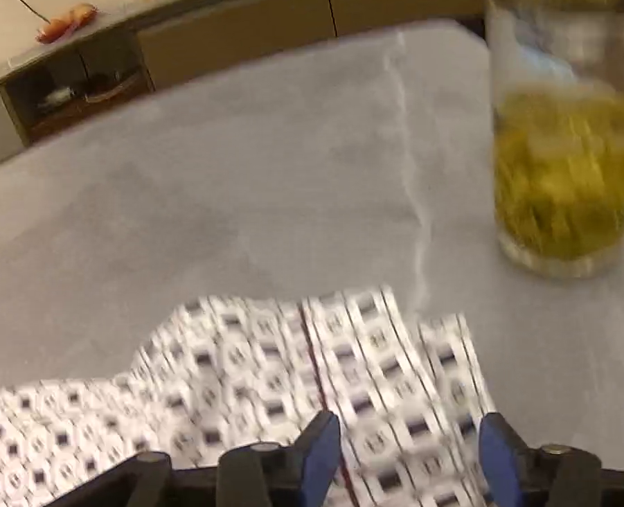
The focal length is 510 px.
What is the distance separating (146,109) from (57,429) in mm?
377

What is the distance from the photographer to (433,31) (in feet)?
1.652

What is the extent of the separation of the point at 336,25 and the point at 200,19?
397mm

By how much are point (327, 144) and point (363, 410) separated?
20.8cm

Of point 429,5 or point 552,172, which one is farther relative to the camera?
point 429,5

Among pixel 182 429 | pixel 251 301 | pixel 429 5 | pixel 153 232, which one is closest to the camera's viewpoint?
pixel 182 429

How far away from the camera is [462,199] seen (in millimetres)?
265

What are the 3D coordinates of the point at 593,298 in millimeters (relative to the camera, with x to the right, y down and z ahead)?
(117, 17, 194)

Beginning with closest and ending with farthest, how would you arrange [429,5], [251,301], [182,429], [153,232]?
[182,429]
[251,301]
[153,232]
[429,5]

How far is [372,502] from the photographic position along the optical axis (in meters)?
0.155

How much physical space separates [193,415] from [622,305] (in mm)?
184

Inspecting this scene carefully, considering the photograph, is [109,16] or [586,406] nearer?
[586,406]

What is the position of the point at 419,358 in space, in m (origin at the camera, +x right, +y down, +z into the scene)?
(0.041, 0.041, 0.196)

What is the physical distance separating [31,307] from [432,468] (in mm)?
265

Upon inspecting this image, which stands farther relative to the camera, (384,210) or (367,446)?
(384,210)

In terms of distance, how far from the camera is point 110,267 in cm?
30.4

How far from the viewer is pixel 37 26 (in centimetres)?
161.4

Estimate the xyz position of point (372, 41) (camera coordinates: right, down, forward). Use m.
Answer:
(0.055, -0.221, 0.509)

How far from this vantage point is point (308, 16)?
4.620 ft

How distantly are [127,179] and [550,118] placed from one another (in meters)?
0.323

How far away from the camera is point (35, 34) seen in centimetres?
163.3

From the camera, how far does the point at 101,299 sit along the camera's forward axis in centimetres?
28.3

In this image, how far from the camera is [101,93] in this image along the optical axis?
155.3 centimetres
